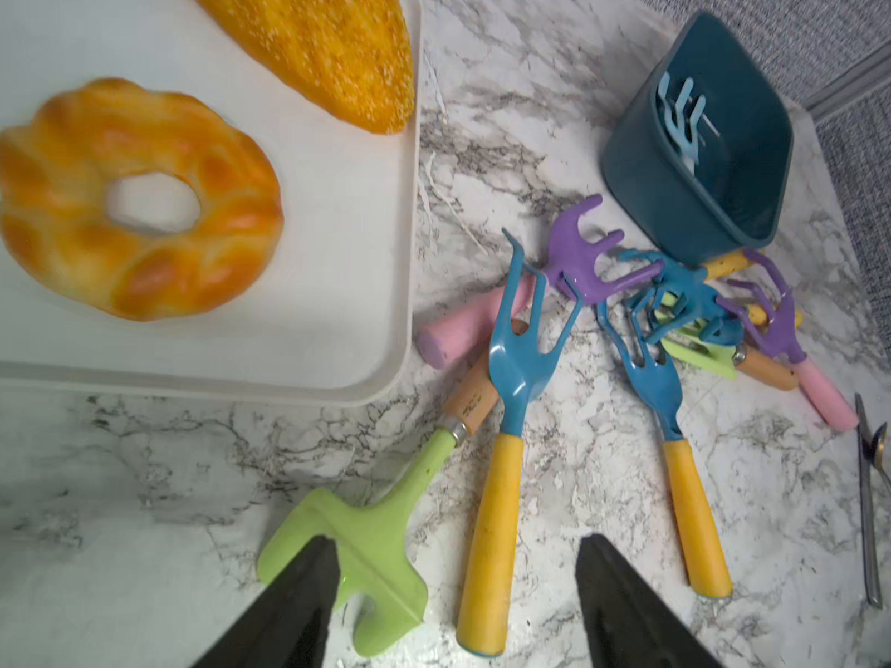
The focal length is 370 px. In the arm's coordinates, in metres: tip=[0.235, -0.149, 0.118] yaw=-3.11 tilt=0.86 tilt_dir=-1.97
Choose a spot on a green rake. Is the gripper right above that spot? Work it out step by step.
Green rake: at (369, 525)
Where the gripper would land: (370, 512)
Offset right in the image ~ 0.000 m
Offset up in the image ~ -0.005 m
Image right, in the arm's axes = (cos(yaw), sin(yaw)) = (cos(-3.11), sin(-3.11)) = (-1.000, -0.032)
Image up, in the arm's axes = (-sin(yaw), cos(yaw)) = (0.032, -1.000)
Move = offset right * image right + offset up * image up = 0.000 * (-1.000, -0.032) + (-0.005) * (0.032, -1.000) = (0.000, 0.005) m
Goal = tip + move = (0.235, -0.149) + (0.000, 0.005) = (0.235, -0.144) m
Distance to move = sqrt(0.000**2 + 0.005**2) = 0.005 m
Lined up (within 0.02 m)? 0.005 < 0.02, so yes
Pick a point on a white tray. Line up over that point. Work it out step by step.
White tray: at (311, 387)
Where the gripper would land: (370, 512)
Offset right in the image ~ -0.027 m
Offset up in the image ~ 0.054 m
Image right, in the arm's axes = (cos(yaw), sin(yaw)) = (cos(-3.11), sin(-3.11)) = (-1.000, -0.032)
Image up, in the arm's axes = (-sin(yaw), cos(yaw)) = (0.032, -1.000)
Move = offset right * image right + offset up * image up = -0.027 * (-1.000, -0.032) + 0.054 * (0.032, -1.000) = (0.029, -0.053) m
Goal = tip + move = (0.235, -0.149) + (0.029, -0.053) = (0.264, -0.202) m
Distance to move = sqrt(0.029**2 + (-0.053)**2) = 0.060 m
Lined up before the move (within 0.02 m)? 0.060 >= 0.02, so no
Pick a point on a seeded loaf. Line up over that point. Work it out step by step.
Seeded loaf: at (334, 52)
Where the gripper would land: (370, 512)
Offset right in the image ~ -0.036 m
Offset up in the image ~ 0.220 m
Image right, in the arm's axes = (cos(yaw), sin(yaw)) = (cos(-3.11), sin(-3.11)) = (-1.000, -0.032)
Image up, in the arm's axes = (-sin(yaw), cos(yaw)) = (0.032, -1.000)
Move = offset right * image right + offset up * image up = -0.036 * (-1.000, -0.032) + 0.220 * (0.032, -1.000) = (0.043, -0.219) m
Goal = tip + move = (0.235, -0.149) + (0.043, -0.219) = (0.278, -0.368) m
Distance to move = sqrt(0.043**2 + (-0.219)**2) = 0.223 m
Lined up before the move (within 0.02 m)? 0.223 >= 0.02, so no
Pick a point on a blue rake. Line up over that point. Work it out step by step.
Blue rake: at (507, 416)
Where the gripper would land: (370, 512)
Offset right in the image ~ 0.076 m
Offset up in the image ~ 0.043 m
Image right, in the arm's axes = (cos(yaw), sin(yaw)) = (cos(-3.11), sin(-3.11)) = (-1.000, -0.032)
Image up, in the arm's axes = (-sin(yaw), cos(yaw)) = (0.032, -1.000)
Move = offset right * image right + offset up * image up = 0.076 * (-1.000, -0.032) + 0.043 * (0.032, -1.000) = (-0.075, -0.045) m
Goal = tip + move = (0.235, -0.149) + (-0.075, -0.045) = (0.160, -0.194) m
Distance to move = sqrt((-0.075)**2 + (-0.045)**2) = 0.087 m
Lined up before the move (within 0.02 m)? 0.087 >= 0.02, so no
